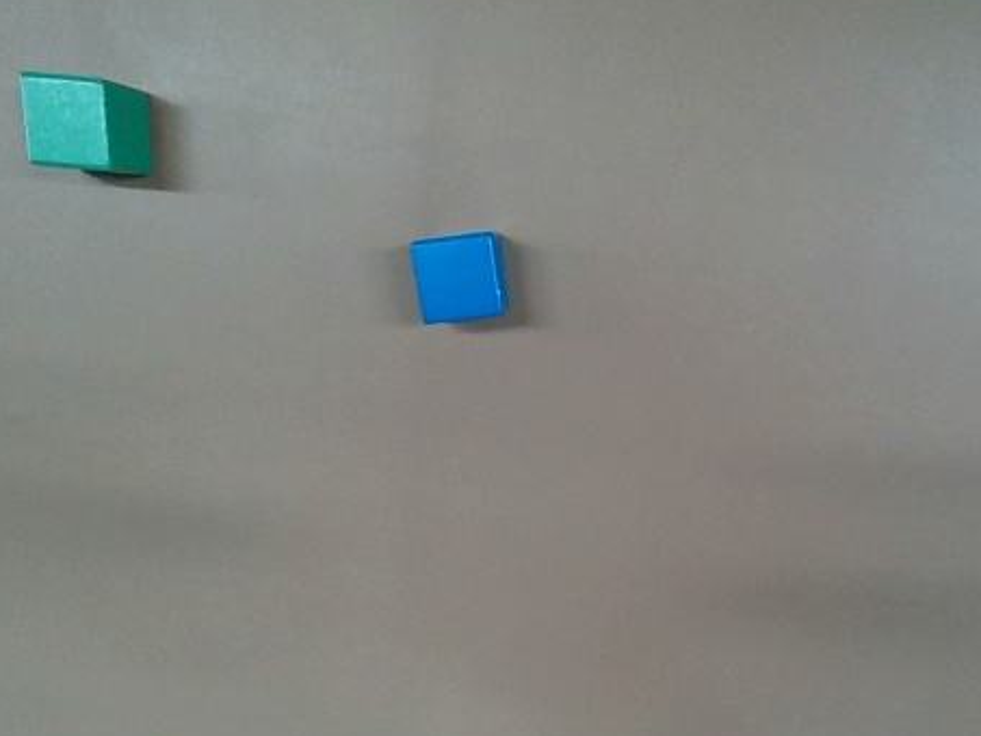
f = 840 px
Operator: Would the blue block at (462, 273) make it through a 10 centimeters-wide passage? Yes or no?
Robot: Yes.
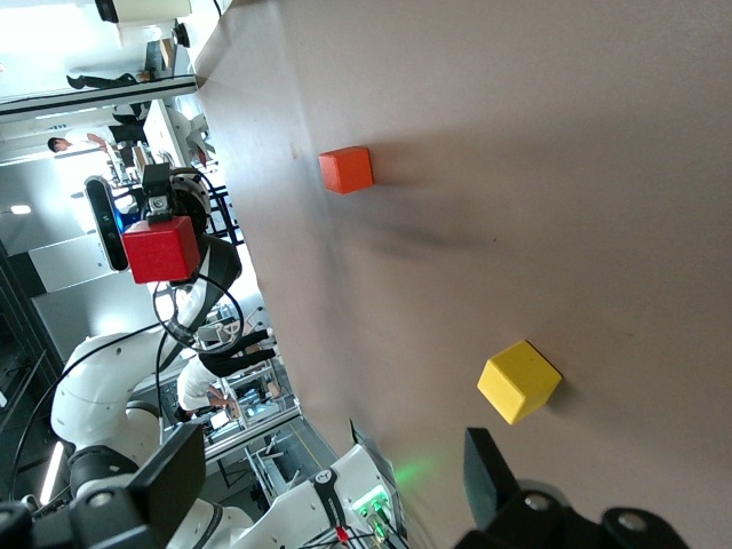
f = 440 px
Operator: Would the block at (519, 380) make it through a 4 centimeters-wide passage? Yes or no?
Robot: No.
